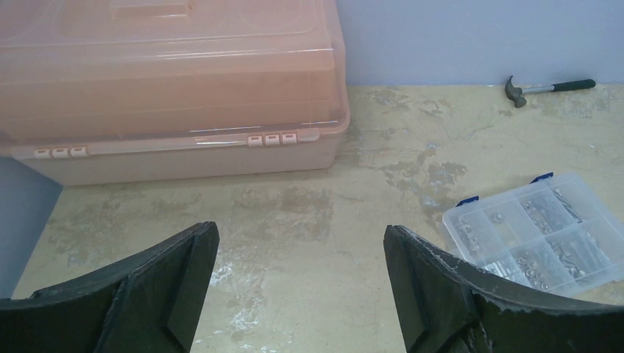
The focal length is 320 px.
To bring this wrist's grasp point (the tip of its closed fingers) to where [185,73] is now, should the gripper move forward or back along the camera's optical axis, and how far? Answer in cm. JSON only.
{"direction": "forward", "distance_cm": 15.8}

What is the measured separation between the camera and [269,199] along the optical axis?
45.0cm

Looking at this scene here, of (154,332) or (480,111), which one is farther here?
(480,111)

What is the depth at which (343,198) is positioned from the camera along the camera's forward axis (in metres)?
0.451

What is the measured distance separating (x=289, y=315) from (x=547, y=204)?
1.164 ft

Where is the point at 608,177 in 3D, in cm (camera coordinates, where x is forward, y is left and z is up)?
(47.1, -44.0, 0.2)

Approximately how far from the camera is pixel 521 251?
0.370 metres

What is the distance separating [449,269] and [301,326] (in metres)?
0.314

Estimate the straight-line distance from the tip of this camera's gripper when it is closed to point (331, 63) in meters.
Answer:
0.216

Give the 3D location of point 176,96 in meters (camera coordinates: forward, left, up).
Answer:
(0.326, 0.146, 0.086)

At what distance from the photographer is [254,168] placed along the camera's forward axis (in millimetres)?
443

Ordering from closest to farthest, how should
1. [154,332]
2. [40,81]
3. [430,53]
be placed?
[154,332], [40,81], [430,53]

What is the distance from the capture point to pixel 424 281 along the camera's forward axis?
0.318 ft

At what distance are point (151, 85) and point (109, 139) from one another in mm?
100

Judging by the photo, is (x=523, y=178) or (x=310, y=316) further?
(x=523, y=178)

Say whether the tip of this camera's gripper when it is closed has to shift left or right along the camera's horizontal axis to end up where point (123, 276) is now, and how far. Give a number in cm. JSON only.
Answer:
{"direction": "left", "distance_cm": 4.2}

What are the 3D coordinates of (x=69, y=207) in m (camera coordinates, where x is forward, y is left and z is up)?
(0.443, 0.351, -0.039)

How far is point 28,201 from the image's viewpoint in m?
0.422

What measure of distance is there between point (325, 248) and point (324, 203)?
0.066 metres

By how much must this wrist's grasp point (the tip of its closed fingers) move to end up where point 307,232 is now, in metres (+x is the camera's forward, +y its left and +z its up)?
(0.276, 0.005, -0.047)

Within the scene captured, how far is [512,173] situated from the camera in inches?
18.64

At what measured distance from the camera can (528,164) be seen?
48.3cm

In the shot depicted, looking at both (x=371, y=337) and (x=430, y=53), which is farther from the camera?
(x=430, y=53)

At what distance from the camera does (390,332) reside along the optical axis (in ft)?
1.180

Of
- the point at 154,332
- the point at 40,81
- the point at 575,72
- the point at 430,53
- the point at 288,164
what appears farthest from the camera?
the point at 575,72

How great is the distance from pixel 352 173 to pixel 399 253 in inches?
13.86

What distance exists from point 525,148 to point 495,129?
0.054m
